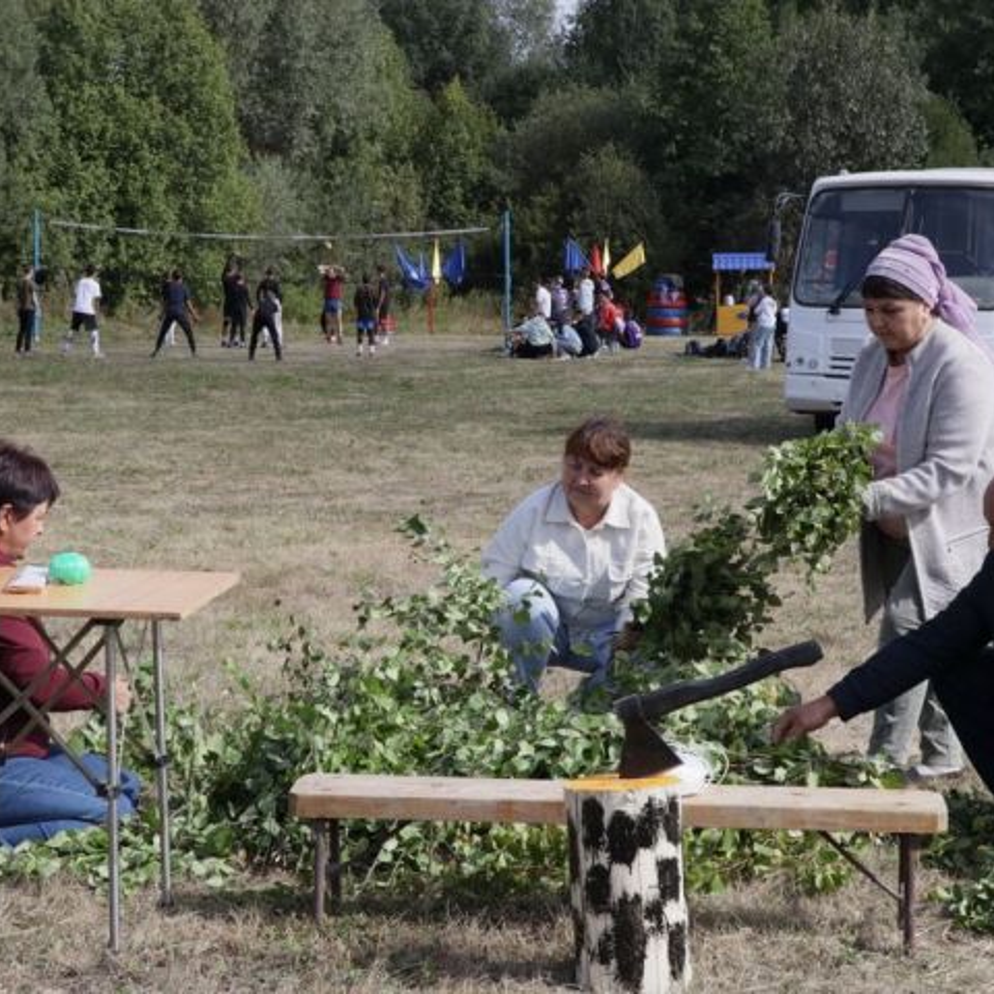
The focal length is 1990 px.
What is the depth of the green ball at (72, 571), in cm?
478.1
